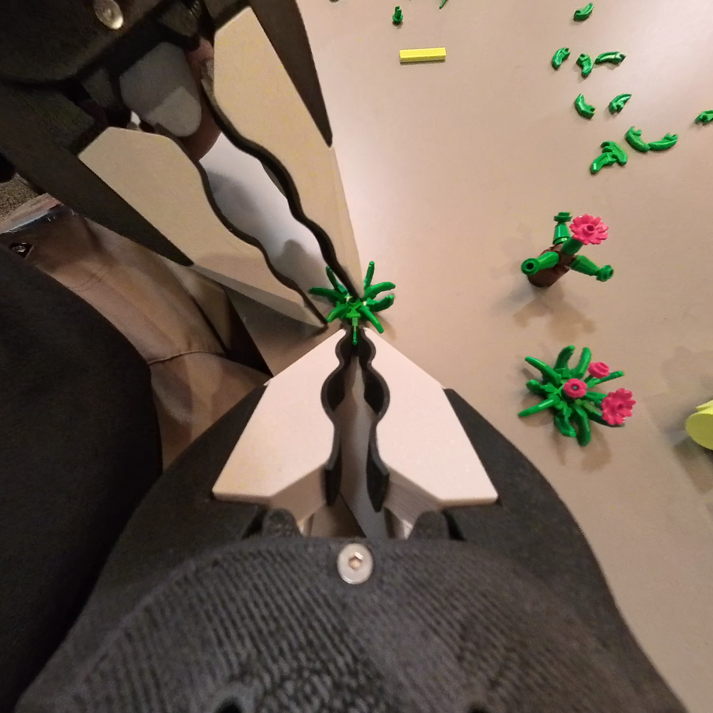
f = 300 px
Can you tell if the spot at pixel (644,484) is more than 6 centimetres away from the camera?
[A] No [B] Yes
B
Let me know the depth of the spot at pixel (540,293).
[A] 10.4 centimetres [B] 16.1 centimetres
B
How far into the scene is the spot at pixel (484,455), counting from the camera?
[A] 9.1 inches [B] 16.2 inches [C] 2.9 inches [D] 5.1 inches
C
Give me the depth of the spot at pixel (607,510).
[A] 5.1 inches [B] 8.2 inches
A
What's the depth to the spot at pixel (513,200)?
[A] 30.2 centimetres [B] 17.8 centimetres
B
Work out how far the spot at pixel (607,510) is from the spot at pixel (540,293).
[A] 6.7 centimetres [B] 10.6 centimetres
B
